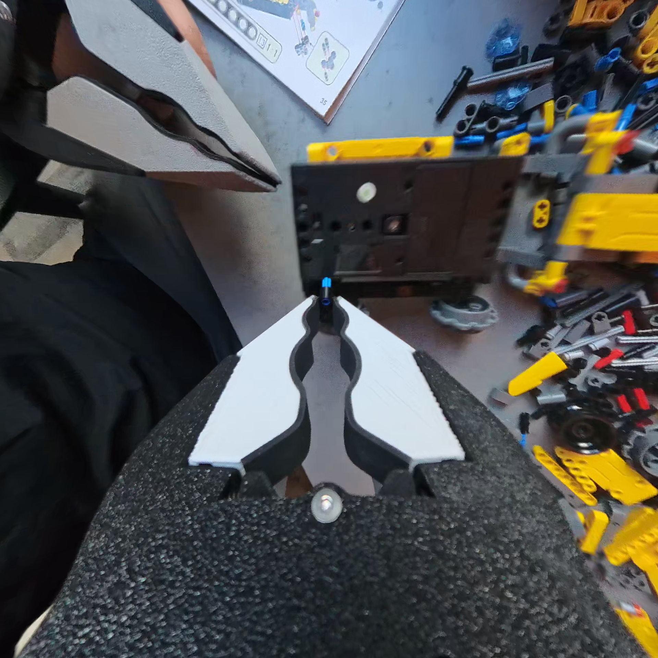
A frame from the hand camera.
Answer this for the image: the point at (25, 214) closer to the camera than the point at (466, 179)?
no
Estimate the camera's range to the point at (549, 120). Measure in inches. Reply in plain English.
The point at (549, 120) lies at roughly 5.8 inches from the camera.
Give the depth of the point at (442, 223) relative to the camera. Measure in inches. Reply in plain English.
The depth of the point at (442, 223) is 5.2 inches.
For this image, determine the depth of the point at (315, 173). Measure in inches. Reply in plain English.
The image puts the point at (315, 173) at a depth of 4.9 inches.
i need the depth for the point at (444, 212)
Measure in inches. Reply in plain English.
The point at (444, 212) sits 5.1 inches from the camera.
How long would a straight line from the point at (442, 223) to the point at (549, 120) be? Measure in inches. Reply in plain English.
distance from the point at (442, 223) to the point at (549, 120) is roughly 3.5 inches
